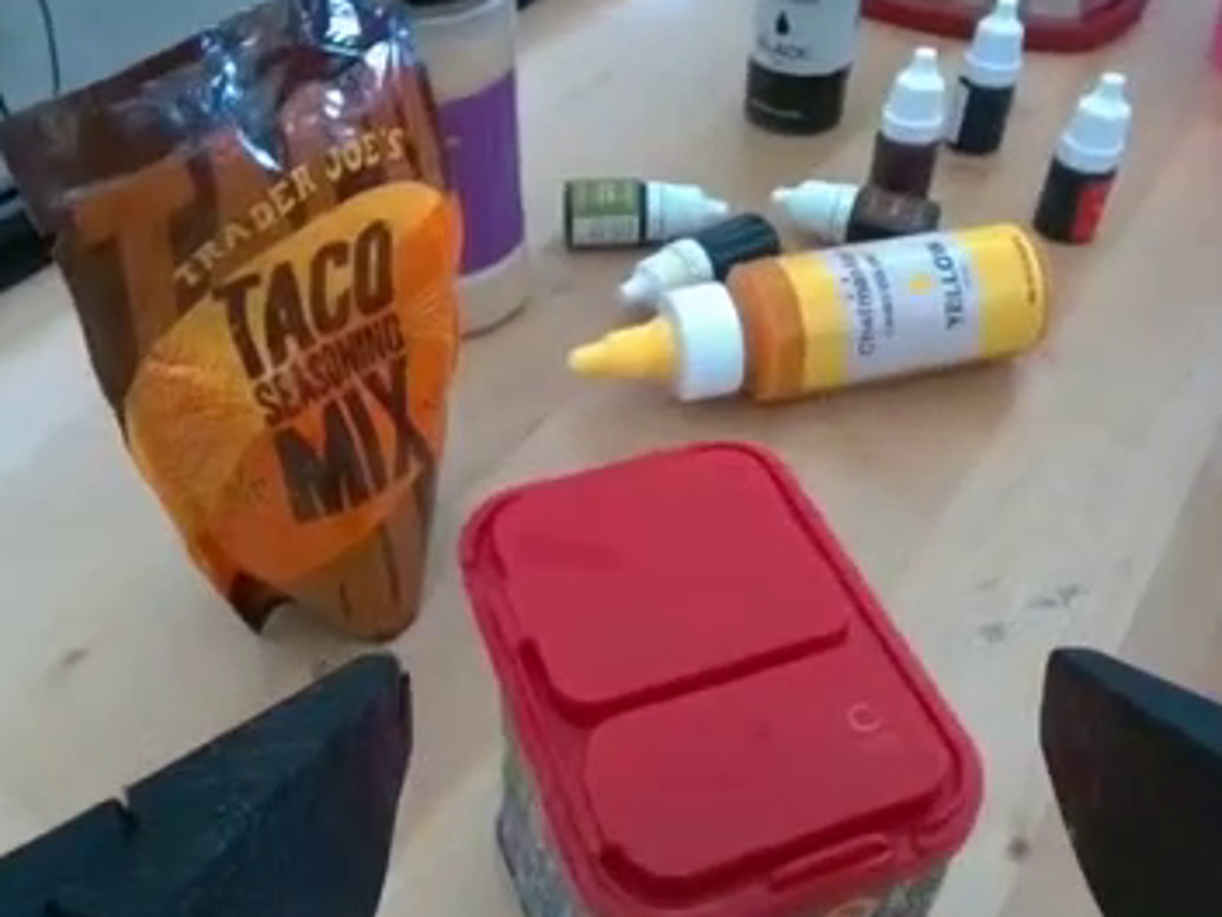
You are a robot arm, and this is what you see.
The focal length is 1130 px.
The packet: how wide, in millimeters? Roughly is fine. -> 65 mm
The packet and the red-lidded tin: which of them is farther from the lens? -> The packet
